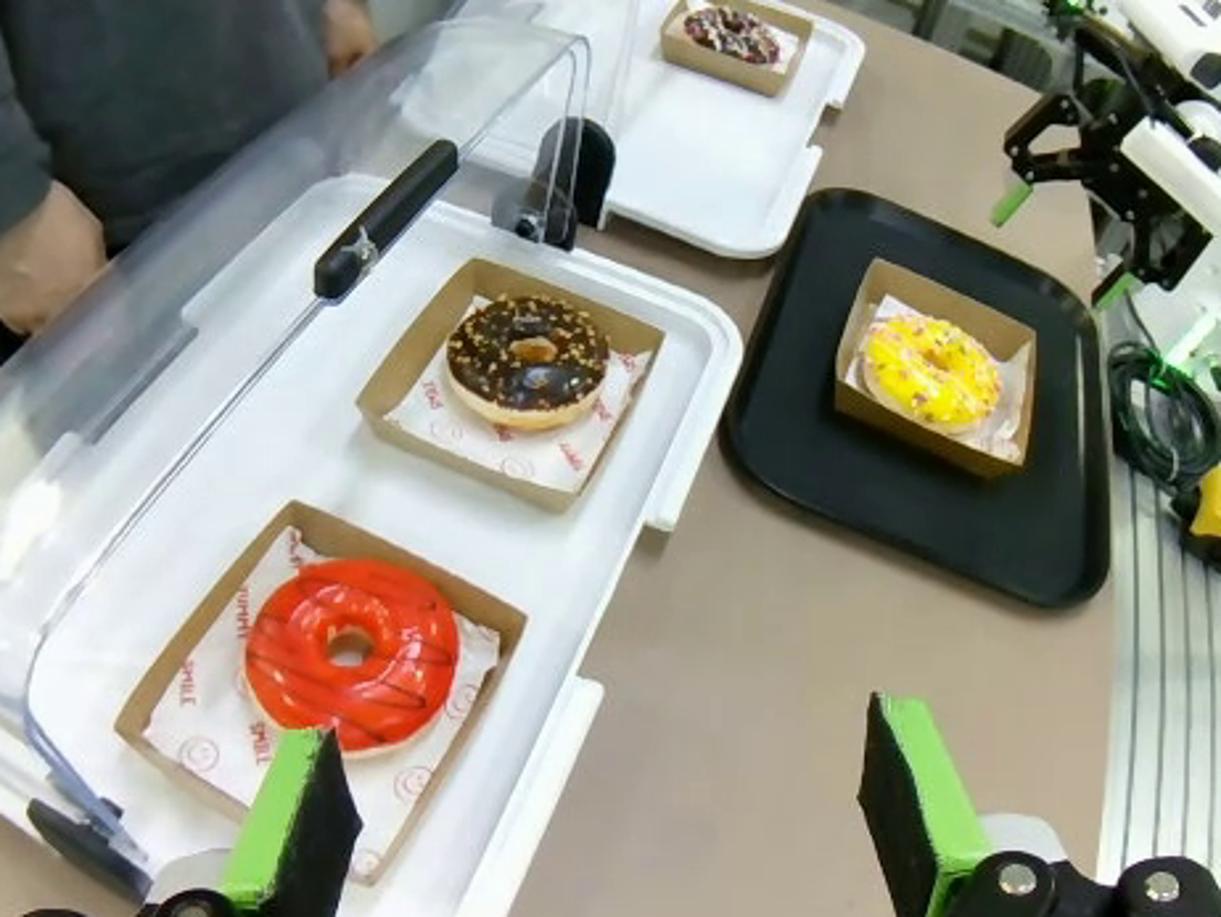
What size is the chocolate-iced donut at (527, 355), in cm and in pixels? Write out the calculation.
Physical size ~ 9.1 cm
Edge pixels: (447, 363), (606, 363)
Apparent size = 606 - 447 = 159 px
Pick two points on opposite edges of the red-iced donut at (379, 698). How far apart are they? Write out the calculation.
Physical size ~ 9.2 cm
Edge pixels: (256, 617), (450, 687)
Apparent size = sqrt((450 - 256)**2 + (687 - 617)**2) = 206 px
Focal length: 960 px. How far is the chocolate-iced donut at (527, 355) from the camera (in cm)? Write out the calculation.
Depth = focal length * physical size / apparent size = 960 * 9.1 / 159 = 54.9 cm
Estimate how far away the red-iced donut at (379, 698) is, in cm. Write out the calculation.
Depth = focal length * physical size / apparent size = 960 * 9.2 / 206 = 42.9 cm
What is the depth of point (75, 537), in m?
0.280
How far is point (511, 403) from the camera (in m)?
0.526
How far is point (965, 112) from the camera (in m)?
0.905
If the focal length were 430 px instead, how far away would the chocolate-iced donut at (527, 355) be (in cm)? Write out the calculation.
Depth = focal length * physical size / apparent size = 430 * 9.1 / 159 = 24.6 cm
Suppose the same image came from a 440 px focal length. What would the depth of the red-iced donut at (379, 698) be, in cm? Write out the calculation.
Depth = focal length * physical size / apparent size = 440 * 9.2 / 206 = 19.7 cm
